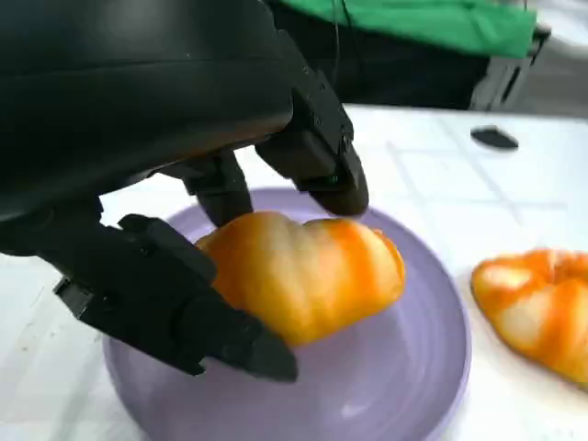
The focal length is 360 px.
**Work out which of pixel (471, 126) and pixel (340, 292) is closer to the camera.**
pixel (340, 292)

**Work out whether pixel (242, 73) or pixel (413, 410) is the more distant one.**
pixel (413, 410)

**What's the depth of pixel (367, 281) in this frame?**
15.1 cm

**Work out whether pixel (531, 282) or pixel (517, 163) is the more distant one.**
pixel (517, 163)

